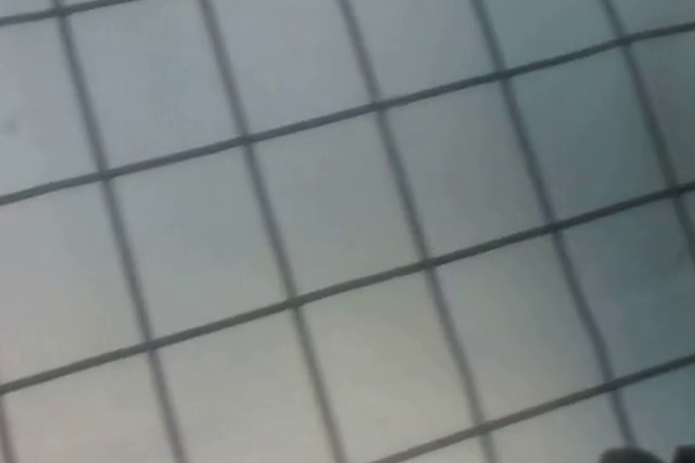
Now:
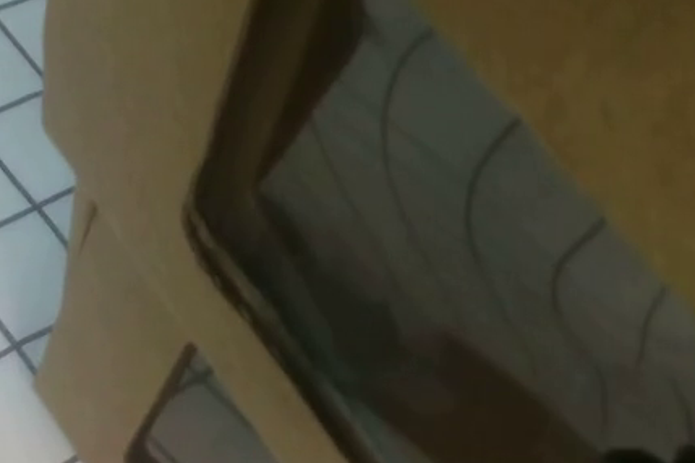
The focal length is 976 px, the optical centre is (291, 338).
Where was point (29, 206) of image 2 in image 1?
out of view
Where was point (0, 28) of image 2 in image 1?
out of view
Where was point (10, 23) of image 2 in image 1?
out of view
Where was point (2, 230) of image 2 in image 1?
out of view
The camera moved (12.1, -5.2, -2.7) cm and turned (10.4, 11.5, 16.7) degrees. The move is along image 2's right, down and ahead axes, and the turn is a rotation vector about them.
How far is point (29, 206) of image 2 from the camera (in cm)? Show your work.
Same point in image 1: out of view, so can't triangulate
Depth ≈ 40.0 cm
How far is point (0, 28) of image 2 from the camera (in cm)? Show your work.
Same point in image 1: out of view, so can't triangulate
Depth ≈ 44.0 cm
